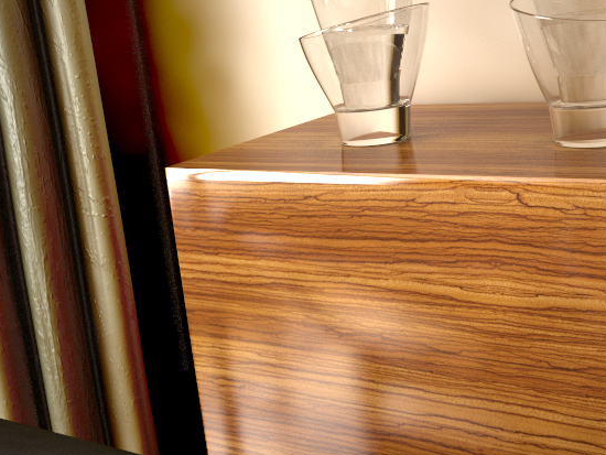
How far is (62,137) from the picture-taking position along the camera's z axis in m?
1.58

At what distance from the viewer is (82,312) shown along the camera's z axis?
164 cm

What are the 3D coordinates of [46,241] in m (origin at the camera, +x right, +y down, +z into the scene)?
(-0.40, 0.02, 1.53)

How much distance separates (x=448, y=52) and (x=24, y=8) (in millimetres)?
644

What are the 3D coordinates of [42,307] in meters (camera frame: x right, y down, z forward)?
(-0.41, 0.12, 1.55)

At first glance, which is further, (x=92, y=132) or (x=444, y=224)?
(x=92, y=132)

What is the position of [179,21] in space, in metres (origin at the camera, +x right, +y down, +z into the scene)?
(-0.21, -0.35, 1.65)

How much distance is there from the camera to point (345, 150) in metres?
1.11

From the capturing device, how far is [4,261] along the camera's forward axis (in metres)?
1.55

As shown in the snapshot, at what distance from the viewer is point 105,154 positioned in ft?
4.99

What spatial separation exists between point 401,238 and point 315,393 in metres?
0.23

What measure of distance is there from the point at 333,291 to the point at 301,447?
207mm

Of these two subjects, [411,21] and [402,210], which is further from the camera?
[411,21]

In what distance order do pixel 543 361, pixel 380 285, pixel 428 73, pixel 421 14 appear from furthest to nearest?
pixel 428 73 > pixel 421 14 > pixel 380 285 > pixel 543 361

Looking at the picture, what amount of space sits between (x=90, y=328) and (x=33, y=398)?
140 mm

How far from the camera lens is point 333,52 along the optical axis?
3.50 ft

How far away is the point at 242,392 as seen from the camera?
116cm

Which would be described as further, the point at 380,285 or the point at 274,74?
the point at 274,74

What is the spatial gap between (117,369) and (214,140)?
1.35 ft

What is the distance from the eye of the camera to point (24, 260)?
1.54 metres

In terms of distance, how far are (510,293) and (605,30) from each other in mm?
262

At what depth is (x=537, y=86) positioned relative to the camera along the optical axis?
131cm

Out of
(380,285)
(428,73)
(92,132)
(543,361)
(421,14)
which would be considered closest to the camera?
(543,361)
